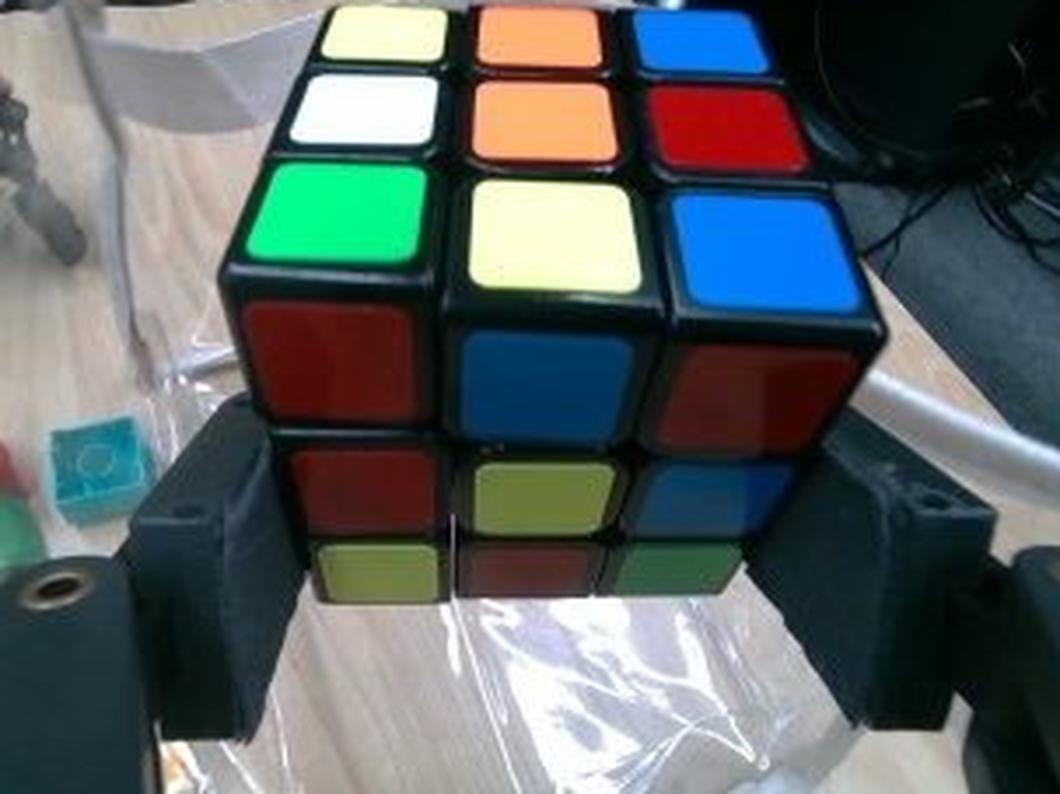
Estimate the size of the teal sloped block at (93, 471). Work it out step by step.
Physical size ≈ 3.4 cm
Opposite edges: (53, 480), (149, 460)
Size in pixels = √((149 − 53)² + (480 − 460)²) = 98 px
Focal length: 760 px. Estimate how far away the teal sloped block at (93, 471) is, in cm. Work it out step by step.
Distance = focal length × physical size ÷ size in pixels = 760 × 3.4 ÷ 98 = 26.4 cm
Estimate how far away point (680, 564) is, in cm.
9.0
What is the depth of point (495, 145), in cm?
7.2
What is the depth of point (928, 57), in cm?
137.1
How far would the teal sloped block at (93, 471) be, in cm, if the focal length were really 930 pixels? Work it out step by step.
Distance = focal length × physical size ÷ size in pixels = 930 × 3.4 ÷ 98 = 32.3 cm
